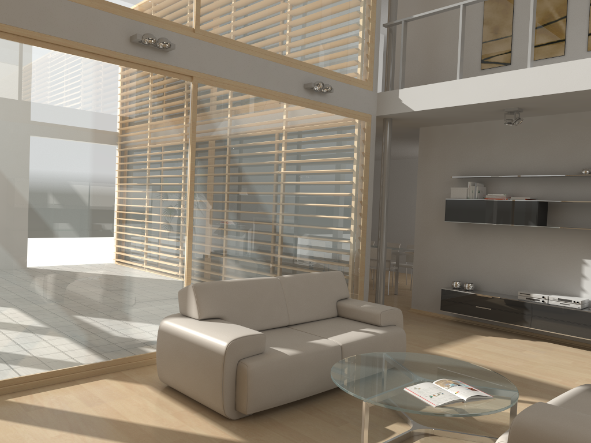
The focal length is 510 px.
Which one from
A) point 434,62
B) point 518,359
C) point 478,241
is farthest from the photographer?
point 434,62

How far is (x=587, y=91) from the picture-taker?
4947 mm

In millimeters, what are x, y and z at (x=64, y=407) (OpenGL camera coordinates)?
(-1624, -1307, -3595)

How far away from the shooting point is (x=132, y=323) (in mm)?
4494

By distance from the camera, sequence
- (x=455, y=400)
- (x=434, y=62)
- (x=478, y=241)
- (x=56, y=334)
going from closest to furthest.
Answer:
(x=455, y=400), (x=56, y=334), (x=478, y=241), (x=434, y=62)

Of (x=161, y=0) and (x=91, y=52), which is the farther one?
(x=161, y=0)

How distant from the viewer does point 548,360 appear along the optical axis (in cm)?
524

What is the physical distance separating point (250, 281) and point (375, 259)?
16.4 ft

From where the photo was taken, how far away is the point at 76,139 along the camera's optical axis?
4.08 meters

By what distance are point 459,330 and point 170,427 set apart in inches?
166

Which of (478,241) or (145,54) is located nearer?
(145,54)

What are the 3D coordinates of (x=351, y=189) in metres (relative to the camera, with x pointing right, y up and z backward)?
(0.70, 0.40, -6.41)

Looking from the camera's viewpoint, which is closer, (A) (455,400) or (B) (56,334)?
(A) (455,400)

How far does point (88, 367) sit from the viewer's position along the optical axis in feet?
13.9

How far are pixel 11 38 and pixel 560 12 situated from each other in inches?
230

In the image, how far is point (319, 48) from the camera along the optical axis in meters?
5.90

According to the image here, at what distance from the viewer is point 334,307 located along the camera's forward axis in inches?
193

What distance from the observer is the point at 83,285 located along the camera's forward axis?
418cm

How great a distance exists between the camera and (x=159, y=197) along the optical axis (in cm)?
461

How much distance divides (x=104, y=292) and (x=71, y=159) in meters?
1.13

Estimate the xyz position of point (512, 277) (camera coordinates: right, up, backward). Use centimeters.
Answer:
(275, -71, -648)

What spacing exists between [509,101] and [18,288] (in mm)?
5044

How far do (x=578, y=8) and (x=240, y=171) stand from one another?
4392 mm
